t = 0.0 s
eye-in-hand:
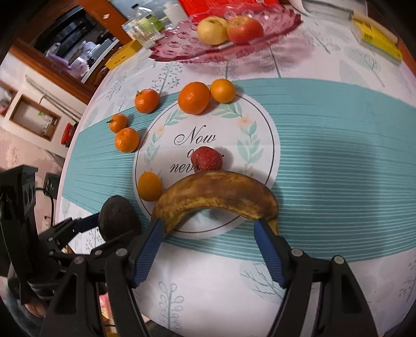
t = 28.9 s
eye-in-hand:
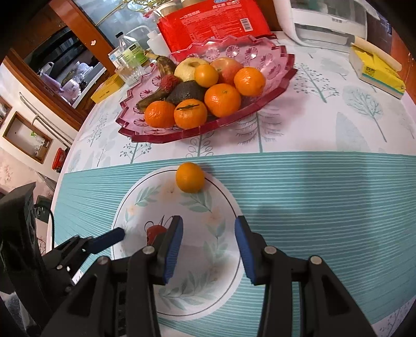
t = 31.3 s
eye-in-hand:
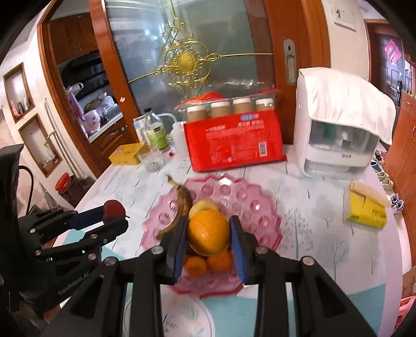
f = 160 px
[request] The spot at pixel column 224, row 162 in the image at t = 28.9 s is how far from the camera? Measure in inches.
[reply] The camera is 7.5 inches from the spot at pixel column 224, row 162 in the image at t = 28.9 s.
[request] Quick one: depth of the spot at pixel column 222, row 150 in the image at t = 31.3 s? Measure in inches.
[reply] I'd say 17.5 inches.
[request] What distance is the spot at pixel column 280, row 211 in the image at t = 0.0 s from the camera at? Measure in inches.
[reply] Roughly 5.5 inches from the viewpoint.
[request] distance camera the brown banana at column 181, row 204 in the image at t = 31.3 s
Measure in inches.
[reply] It's 13.7 inches away.
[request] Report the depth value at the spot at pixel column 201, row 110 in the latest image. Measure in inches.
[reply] About 16.6 inches.
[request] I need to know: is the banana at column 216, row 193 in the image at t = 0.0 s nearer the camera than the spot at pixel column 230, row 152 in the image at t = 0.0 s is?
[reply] Yes.
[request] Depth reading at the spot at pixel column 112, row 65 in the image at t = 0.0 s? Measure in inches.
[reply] The camera is 18.8 inches from the spot at pixel column 112, row 65 in the image at t = 0.0 s.
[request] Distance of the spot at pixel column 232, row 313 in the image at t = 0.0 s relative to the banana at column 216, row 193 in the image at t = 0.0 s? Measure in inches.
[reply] roughly 5.3 inches
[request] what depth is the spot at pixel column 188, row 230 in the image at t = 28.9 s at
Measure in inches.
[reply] The depth is 6.8 inches.
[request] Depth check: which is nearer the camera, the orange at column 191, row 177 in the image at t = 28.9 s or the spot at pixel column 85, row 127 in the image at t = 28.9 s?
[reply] That's the orange at column 191, row 177 in the image at t = 28.9 s.
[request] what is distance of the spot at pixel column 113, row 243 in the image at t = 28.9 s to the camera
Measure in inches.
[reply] 6.4 inches, roughly.
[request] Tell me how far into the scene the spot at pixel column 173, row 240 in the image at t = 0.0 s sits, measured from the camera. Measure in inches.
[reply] 6.8 inches from the camera.
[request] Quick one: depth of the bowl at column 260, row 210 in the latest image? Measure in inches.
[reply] It's 12.4 inches away.
